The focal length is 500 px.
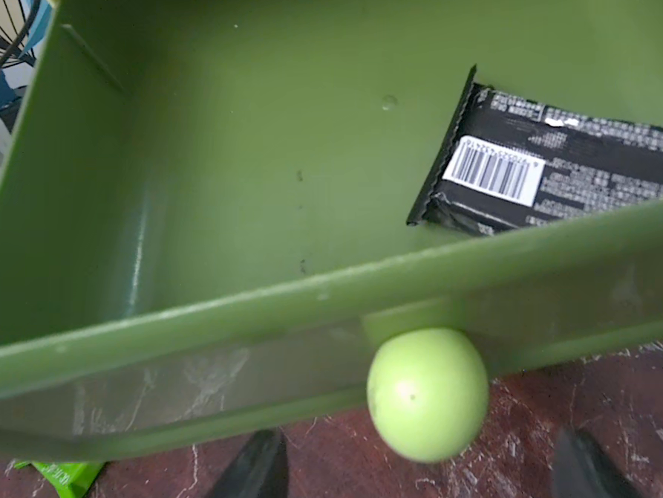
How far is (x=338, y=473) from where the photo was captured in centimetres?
26.8

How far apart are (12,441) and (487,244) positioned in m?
0.102

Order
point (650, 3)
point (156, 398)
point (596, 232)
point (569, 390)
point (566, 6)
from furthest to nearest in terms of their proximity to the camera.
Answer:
point (569, 390)
point (566, 6)
point (650, 3)
point (156, 398)
point (596, 232)

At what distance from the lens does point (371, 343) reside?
0.300 feet

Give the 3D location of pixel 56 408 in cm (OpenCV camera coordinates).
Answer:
(-4.7, 2.5, 10.4)

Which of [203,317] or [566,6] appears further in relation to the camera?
[566,6]

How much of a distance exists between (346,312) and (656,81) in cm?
13.1

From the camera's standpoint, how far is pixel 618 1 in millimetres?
154

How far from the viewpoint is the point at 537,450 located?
24.2 cm

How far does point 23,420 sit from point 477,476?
199 mm

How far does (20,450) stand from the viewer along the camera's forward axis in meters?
0.123

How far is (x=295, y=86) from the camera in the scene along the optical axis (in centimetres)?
18.5

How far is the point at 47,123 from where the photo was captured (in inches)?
6.06

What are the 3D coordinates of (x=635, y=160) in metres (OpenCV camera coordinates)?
(0.085, -0.023, 0.125)

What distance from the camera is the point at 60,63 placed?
0.531ft

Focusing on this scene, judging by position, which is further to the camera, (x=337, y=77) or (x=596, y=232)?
(x=337, y=77)

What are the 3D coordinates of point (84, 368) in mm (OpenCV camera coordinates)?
(-37, 16, 88)

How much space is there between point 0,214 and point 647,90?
0.600 feet

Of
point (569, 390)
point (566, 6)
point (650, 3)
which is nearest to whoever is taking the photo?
point (650, 3)

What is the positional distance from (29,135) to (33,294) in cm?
4.0

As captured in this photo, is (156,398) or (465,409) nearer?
(465,409)

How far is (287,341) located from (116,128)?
0.415 feet

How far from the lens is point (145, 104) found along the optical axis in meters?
0.193
